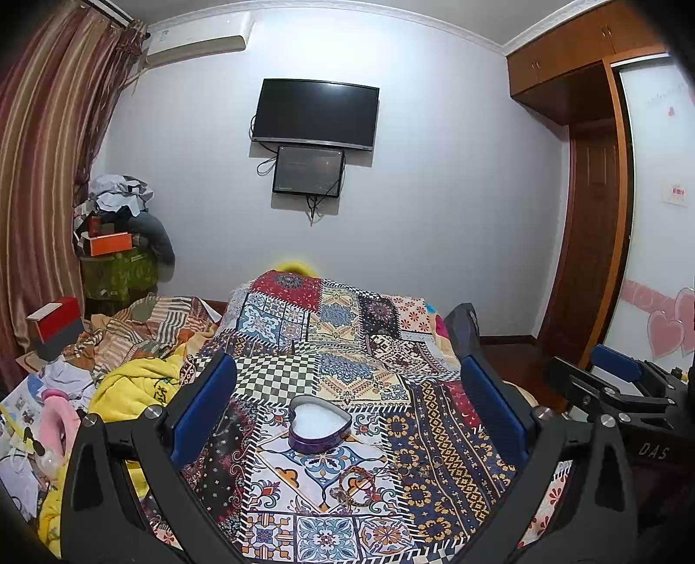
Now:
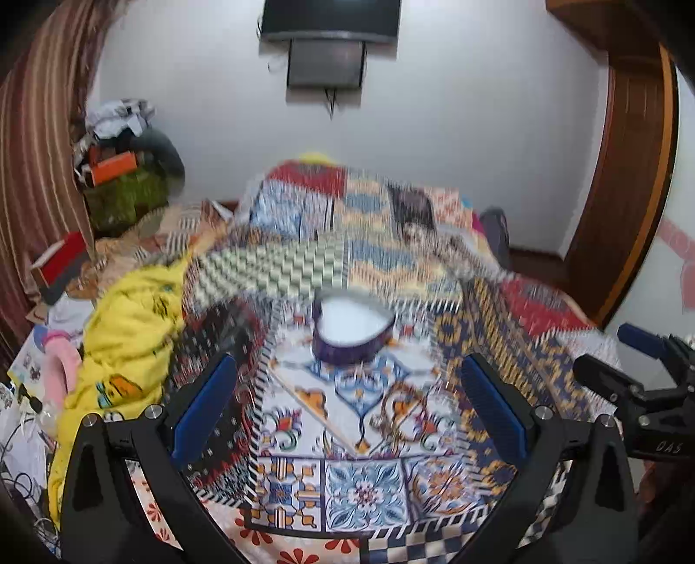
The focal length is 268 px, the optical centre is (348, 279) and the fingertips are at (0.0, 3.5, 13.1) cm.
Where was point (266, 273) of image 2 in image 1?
[252, 382]
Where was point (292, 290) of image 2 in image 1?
[273, 397]
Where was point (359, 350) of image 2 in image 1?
[324, 442]
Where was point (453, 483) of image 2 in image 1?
[393, 534]
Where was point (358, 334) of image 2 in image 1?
[323, 431]
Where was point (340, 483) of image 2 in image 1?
[308, 530]
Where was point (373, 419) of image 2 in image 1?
[332, 490]
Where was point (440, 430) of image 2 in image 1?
[385, 499]
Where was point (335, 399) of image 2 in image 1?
[304, 476]
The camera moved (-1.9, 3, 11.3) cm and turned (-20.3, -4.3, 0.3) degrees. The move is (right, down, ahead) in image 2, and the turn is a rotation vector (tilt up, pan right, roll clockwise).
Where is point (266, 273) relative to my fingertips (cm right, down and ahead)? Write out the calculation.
Match in image 1: (252, 382)
Lens distortion: too large to triangulate
Estimated depth: about 36.7 cm
Right of the camera: about -11.7 cm
Down from the camera: about -0.9 cm
Offset = (right, down, depth) - fingertips = (-11.7, -0.9, 36.7) - (0.0, 3.5, 13.1) = (-11.7, -4.4, 23.6) cm
Between the fingers? no
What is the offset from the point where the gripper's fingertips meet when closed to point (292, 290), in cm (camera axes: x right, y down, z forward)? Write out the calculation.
Match in image 1: (273, 397)
Lens distortion: too large to triangulate
Estimated depth: about 36.0 cm
Right of the camera: about -7.7 cm
Down from the camera: about 1.5 cm
Offset = (right, down, depth) - fingertips = (-7.7, 1.5, 36.0) - (0.0, 3.5, 13.1) = (-7.7, -2.0, 22.9) cm
Between the fingers? no
